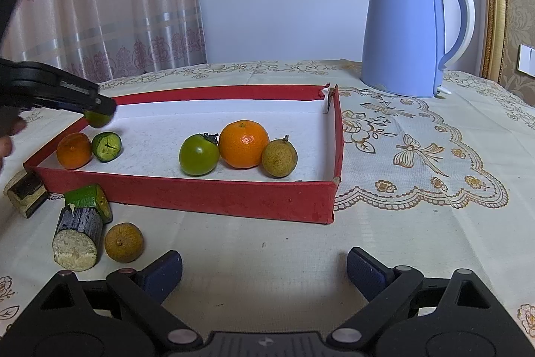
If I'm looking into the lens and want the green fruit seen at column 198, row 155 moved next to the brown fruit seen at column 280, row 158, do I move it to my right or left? Left
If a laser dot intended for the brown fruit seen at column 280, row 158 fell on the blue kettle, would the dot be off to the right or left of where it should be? Right
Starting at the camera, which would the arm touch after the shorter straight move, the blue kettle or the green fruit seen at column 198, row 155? The green fruit
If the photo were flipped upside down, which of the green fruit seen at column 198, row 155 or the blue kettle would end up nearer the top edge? The green fruit
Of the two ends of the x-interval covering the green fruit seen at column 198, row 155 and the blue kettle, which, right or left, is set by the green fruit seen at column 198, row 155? Left
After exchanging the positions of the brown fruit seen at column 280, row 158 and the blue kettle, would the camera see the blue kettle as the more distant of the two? No
